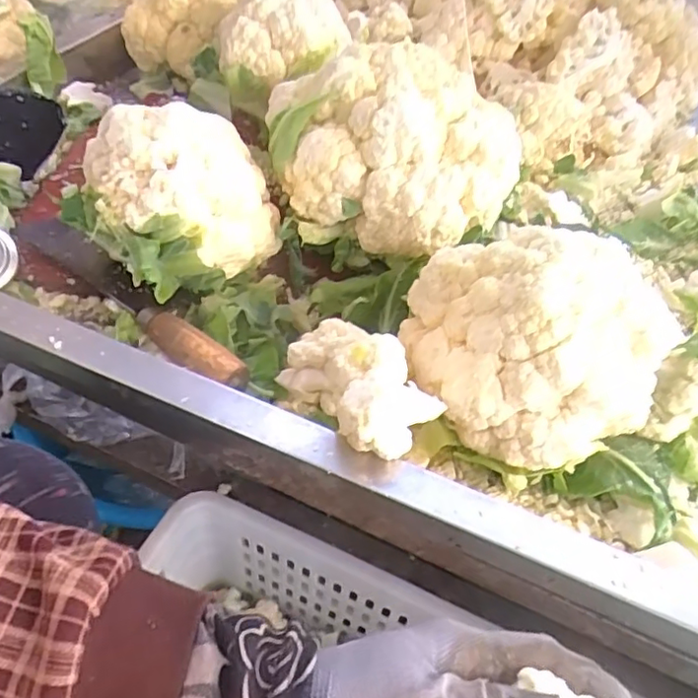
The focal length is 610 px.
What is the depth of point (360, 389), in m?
0.39
